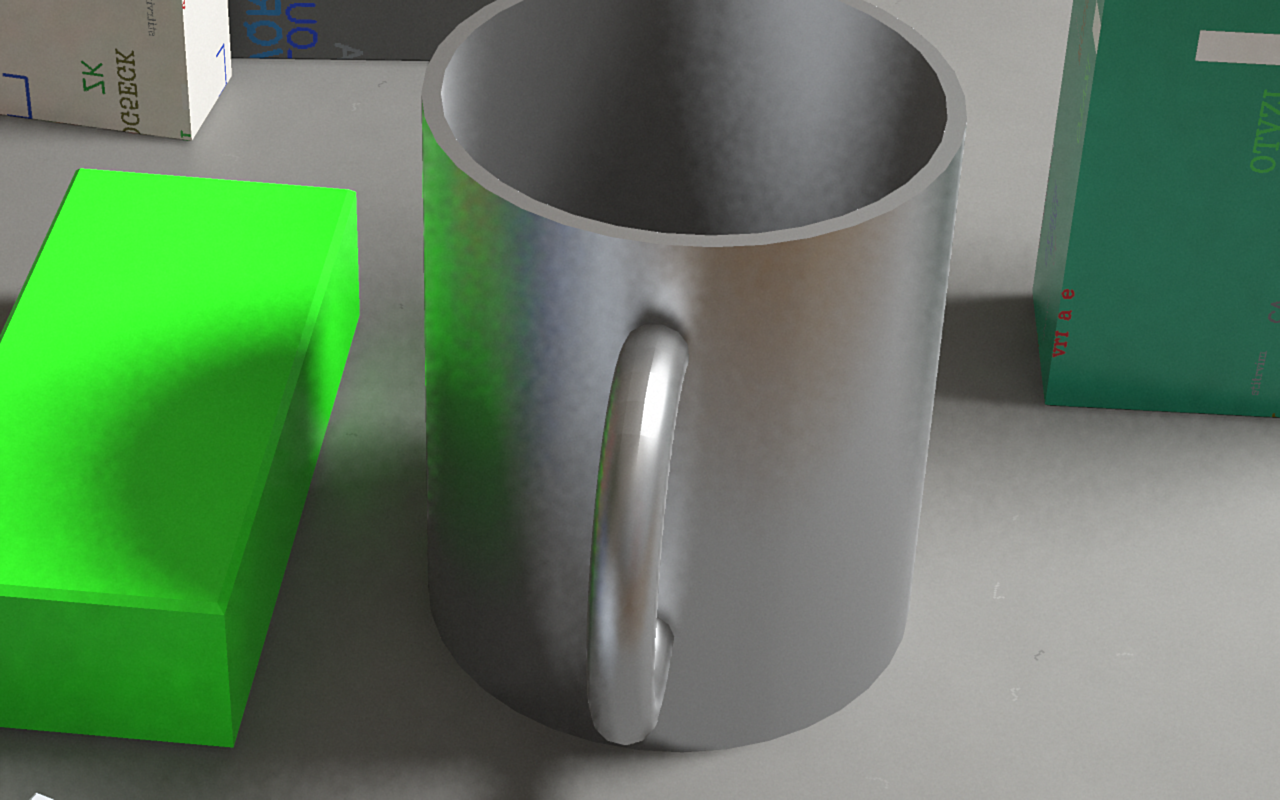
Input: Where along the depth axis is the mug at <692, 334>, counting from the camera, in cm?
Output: 42.5 centimetres
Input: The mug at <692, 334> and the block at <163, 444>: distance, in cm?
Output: 10.8 centimetres
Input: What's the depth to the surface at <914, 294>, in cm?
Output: 44.2 centimetres
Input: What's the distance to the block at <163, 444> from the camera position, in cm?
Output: 48.6 centimetres
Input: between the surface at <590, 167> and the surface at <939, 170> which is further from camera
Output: the surface at <590, 167>
